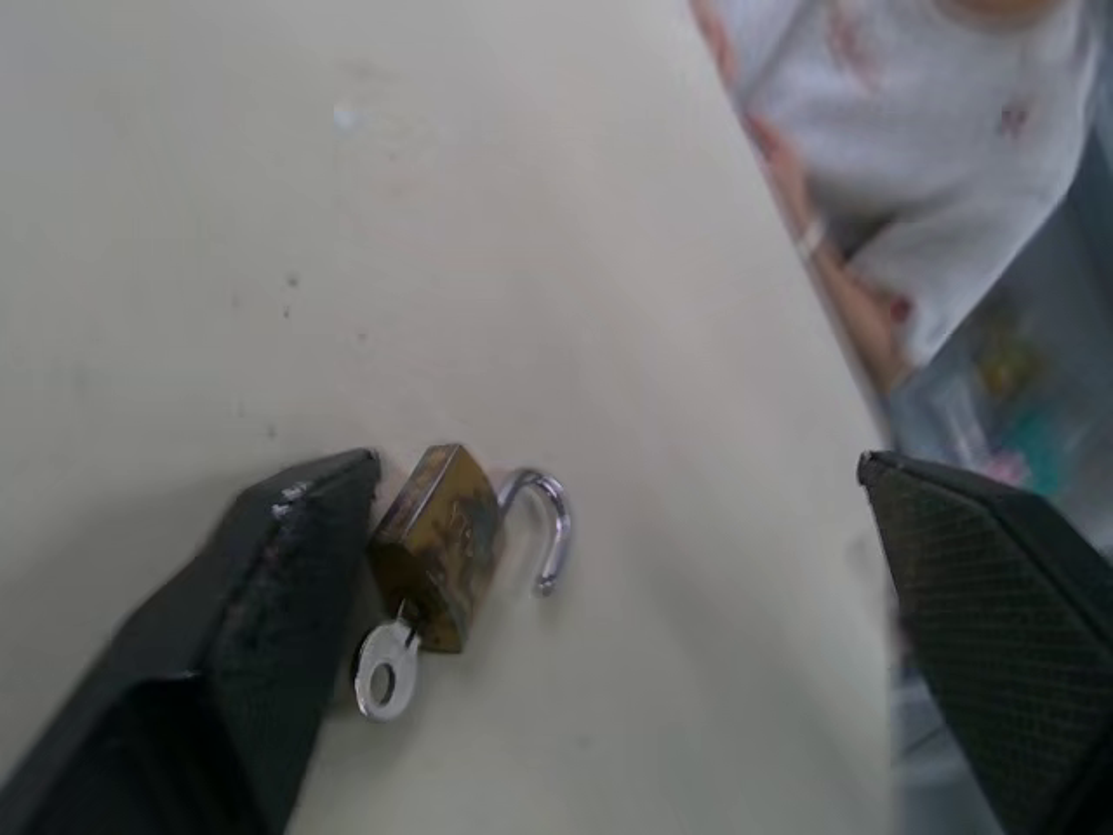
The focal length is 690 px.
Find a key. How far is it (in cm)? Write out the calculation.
Location: (386, 670)
Edges: (381, 721), (390, 621)
Size in the image = √((390 − 381)² + (721 − 621)²) = 100 px
True size ≈ 1.2 cm
Distance from the camera = focal length × true size / size in the image = 690 × 1.2 / 100 = 8.3 cm
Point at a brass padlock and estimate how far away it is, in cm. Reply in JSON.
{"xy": [437, 543], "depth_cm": 10.0}
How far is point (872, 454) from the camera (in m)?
0.10
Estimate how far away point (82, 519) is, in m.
0.07
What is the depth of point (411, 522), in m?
0.10
